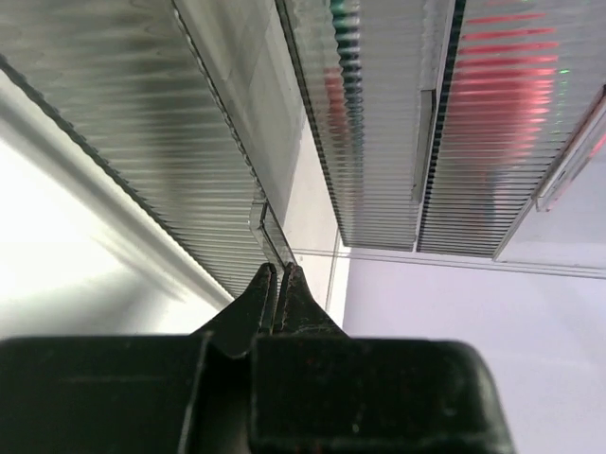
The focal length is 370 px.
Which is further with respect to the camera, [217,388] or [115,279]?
[115,279]

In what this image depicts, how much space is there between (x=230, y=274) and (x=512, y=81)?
14.0cm

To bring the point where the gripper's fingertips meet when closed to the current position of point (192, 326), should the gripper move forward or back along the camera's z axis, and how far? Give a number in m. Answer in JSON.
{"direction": "forward", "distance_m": 0.037}

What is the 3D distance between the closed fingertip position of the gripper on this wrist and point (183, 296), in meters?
0.06

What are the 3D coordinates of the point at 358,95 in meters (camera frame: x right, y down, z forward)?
(0.024, -0.052, 0.141)

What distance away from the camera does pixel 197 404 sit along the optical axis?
0.04m

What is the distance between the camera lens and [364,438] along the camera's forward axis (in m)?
0.03

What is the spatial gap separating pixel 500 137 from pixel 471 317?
0.68m

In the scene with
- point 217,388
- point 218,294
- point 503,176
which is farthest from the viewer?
point 218,294

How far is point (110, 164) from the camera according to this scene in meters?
0.12

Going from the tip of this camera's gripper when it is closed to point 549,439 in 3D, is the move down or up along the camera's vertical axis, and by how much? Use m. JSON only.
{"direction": "down", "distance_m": 0.336}

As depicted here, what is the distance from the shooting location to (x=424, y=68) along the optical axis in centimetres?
12.2

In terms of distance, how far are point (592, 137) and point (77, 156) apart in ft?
0.56

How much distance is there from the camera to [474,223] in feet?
0.69

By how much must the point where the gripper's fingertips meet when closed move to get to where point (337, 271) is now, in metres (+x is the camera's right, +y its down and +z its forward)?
(0.077, 0.054, 0.491)

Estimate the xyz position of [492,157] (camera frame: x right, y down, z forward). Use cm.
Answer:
(8.3, -3.1, 15.6)

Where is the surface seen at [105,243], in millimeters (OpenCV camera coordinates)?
(-65, 4, 127)

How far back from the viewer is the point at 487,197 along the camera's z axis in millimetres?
184

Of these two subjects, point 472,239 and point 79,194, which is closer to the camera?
point 79,194

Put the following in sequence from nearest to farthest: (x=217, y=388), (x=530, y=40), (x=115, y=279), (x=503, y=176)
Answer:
(x=217, y=388)
(x=530, y=40)
(x=115, y=279)
(x=503, y=176)

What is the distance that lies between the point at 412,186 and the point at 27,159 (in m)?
0.16

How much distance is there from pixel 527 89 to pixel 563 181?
55 mm

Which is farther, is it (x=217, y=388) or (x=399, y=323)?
(x=399, y=323)

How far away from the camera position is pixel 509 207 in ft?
0.62

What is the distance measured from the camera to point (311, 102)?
0.15 m

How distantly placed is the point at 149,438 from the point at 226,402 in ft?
0.07

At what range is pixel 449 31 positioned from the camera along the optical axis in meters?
0.11
